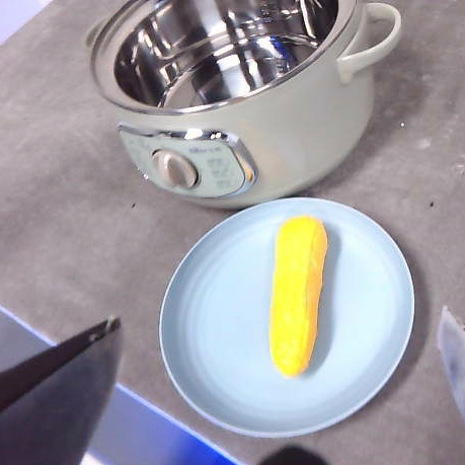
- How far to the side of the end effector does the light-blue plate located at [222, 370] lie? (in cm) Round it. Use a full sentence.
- The side offset from the fingertips to the light-blue plate located at [222, 370] works out to 5 cm to the left.
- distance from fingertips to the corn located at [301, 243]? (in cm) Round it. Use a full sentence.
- The Euclidean distance from the gripper fingertips to the corn located at [301, 243] is 23 cm.
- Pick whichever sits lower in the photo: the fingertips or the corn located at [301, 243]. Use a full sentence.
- The fingertips are lower in the photo.
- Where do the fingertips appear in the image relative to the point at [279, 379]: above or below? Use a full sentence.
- In the image, the fingertips are above the point at [279, 379].
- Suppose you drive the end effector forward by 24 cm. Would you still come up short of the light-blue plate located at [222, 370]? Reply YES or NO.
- NO
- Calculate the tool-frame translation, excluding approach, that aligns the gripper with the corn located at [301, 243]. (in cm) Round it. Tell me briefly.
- You'd move 1 cm to the right and 6 cm down.
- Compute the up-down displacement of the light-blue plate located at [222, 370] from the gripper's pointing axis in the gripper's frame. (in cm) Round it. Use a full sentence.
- In the gripper frame, the light-blue plate located at [222, 370]'s up/down displacement from the approach line is 15 cm down.
